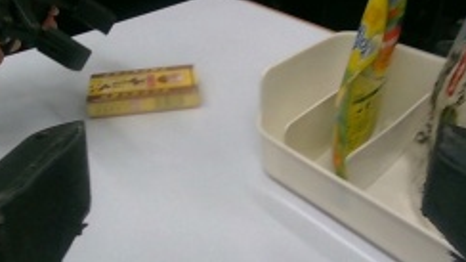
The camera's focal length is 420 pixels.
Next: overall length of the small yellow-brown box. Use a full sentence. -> At full length, the small yellow-brown box measures close to 12 cm.
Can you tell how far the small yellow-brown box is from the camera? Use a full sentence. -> From where the picture was taken, the small yellow-brown box is about 45 cm away.
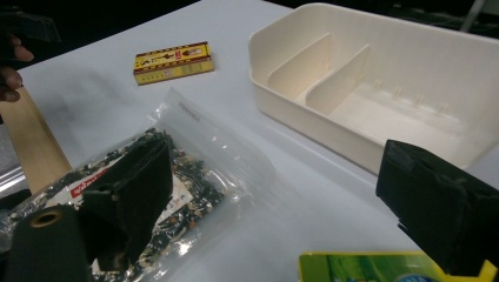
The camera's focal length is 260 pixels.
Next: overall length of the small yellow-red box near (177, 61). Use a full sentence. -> At full length, the small yellow-red box near (177, 61) measures close to 12 cm.
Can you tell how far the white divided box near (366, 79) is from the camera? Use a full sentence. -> From where the picture was taken, the white divided box near (366, 79) is about 33 cm away.
